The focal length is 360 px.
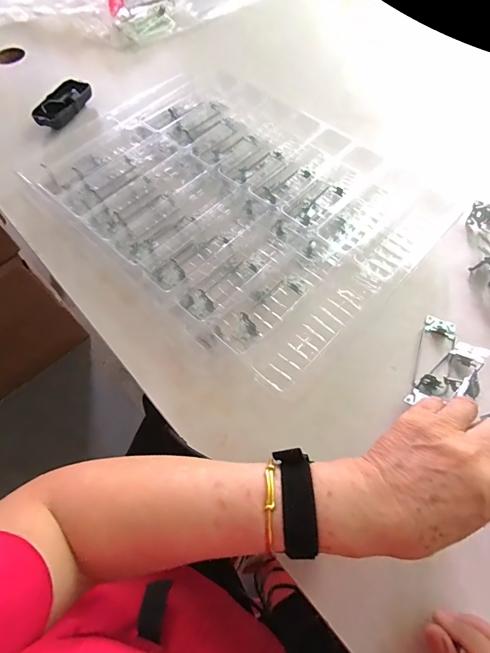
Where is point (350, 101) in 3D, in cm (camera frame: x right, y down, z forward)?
(17.7, -37.6, 60.6)

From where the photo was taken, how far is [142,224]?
43.7 cm

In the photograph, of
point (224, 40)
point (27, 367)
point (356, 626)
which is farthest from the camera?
point (27, 367)

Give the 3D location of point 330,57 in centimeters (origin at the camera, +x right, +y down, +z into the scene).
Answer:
(16.7, -52.4, 70.7)

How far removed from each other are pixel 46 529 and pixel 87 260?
33.7 centimetres

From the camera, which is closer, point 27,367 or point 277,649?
point 277,649

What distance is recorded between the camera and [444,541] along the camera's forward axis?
0.768 feet

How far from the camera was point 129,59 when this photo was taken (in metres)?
0.69

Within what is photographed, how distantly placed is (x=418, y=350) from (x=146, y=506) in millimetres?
322

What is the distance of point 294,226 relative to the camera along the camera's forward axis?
0.45 meters

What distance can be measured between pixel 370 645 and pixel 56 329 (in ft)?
4.11

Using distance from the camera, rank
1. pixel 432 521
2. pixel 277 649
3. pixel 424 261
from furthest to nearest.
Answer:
pixel 424 261 > pixel 277 649 > pixel 432 521

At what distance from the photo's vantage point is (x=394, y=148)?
0.54 meters

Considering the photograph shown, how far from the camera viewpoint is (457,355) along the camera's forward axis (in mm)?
398

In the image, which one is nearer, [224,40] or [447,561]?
[447,561]

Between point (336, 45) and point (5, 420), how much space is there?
4.663ft

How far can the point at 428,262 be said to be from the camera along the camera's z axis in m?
0.46

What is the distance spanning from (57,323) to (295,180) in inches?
42.22

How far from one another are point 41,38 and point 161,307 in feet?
2.30

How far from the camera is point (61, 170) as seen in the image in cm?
52.8

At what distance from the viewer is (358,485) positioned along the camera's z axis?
241 mm

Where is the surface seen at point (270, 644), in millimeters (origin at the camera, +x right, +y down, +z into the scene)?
(26, 320, 366)

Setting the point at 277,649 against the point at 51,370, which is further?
the point at 51,370
